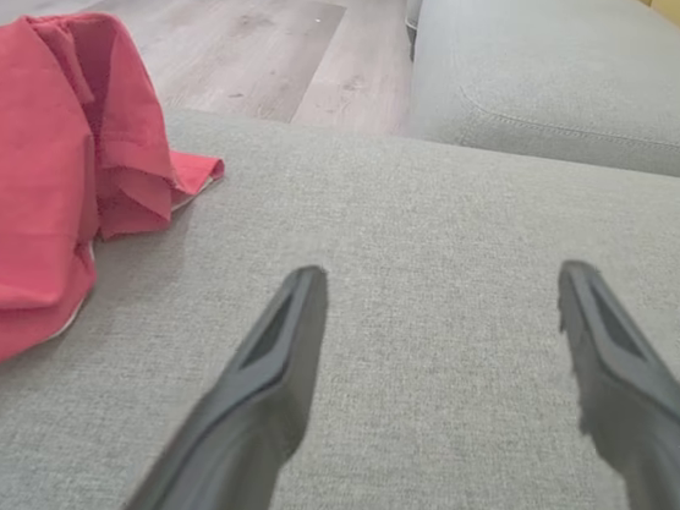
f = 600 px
- depth reading for the spot at 40,44: 252 mm.
- the spot at 338,253 to the spot at 40,44 dist: 160 mm.
- the spot at 632,5 z-depth: 1219 mm.
- larger camera distance the spot at 111,472 or the spot at 338,253: The spot at 338,253.
- nearest to cam (the spot at 623,432|the spot at 257,196): The spot at 623,432.
- the spot at 133,176 depth estimate: 300 mm.
